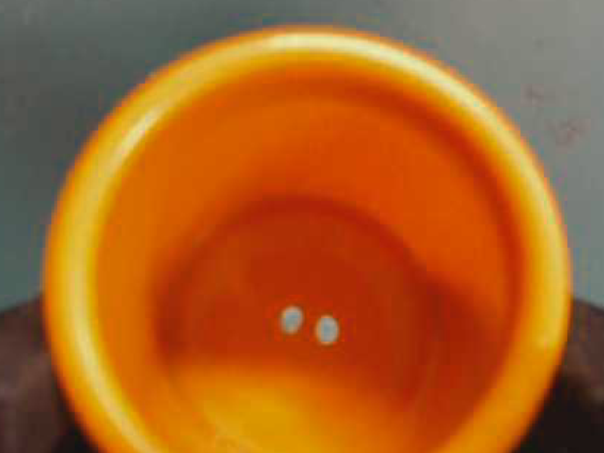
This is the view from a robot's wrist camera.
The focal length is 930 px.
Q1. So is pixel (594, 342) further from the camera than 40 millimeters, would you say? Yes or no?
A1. yes

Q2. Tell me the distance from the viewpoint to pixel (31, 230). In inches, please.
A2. 7.3

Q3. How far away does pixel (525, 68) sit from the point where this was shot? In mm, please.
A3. 201

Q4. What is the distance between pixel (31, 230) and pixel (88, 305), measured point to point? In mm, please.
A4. 96

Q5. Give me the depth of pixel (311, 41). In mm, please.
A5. 103

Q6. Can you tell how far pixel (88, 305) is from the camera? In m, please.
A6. 0.095

